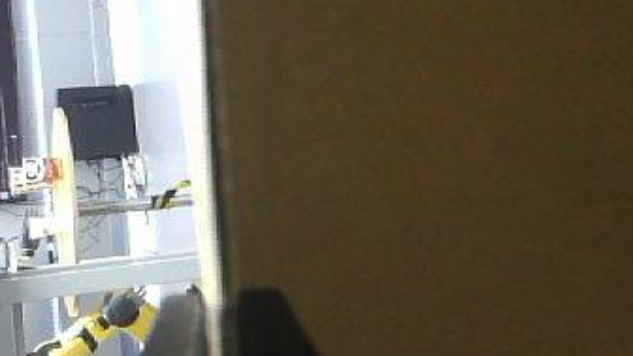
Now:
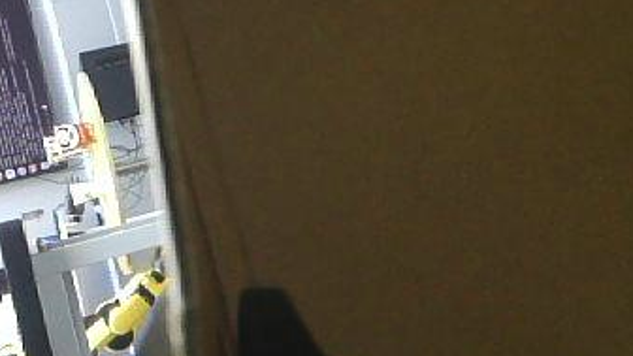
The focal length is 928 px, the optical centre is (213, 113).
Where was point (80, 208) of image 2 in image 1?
[35, 242]
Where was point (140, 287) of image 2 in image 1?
[84, 330]
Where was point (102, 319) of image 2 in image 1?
out of view
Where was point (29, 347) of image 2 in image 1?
out of view
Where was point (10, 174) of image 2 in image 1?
out of view
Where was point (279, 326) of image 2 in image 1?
on the gripper
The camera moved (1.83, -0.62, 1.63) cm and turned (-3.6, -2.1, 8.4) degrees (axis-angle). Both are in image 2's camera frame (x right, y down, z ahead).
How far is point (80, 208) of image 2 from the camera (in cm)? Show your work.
In image 1: (35, 242)
Lens distortion: small
Corrected for the turn = (35, 242) rotated by (3.6, 2.1, -8.4) degrees = (87, 204)
Shift in x = 87 - 80 = 7 px, too small to triangulate
Depth by eye ≈ 263.2 cm
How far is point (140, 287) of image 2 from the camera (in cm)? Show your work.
In image 1: (84, 330)
Lens distortion: small
Corrected for the turn = (84, 330) rotated by (3.6, 2.1, -8.4) degrees = (148, 282)
Shift in x = 148 - 140 = 8 px, too small to triangulate
Depth by eye ≈ 222.8 cm
